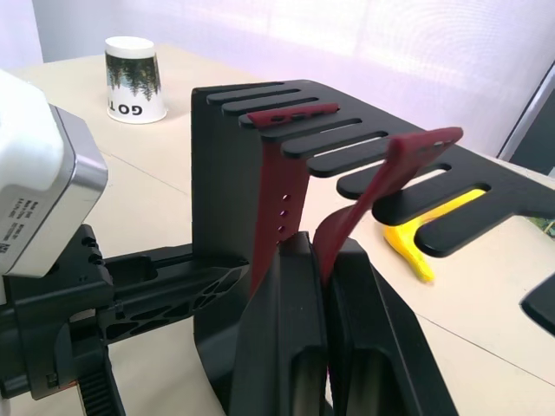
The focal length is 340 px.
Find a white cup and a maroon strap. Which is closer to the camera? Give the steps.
White cup: pixel (135, 103), depth ≈ 44.0 cm
Maroon strap: pixel (411, 152), depth ≈ 6.0 cm
Comparison: 6.0 < 44.0
Closer: maroon strap
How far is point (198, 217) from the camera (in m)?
0.147
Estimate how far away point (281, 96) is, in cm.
10.9
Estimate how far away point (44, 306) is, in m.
0.099
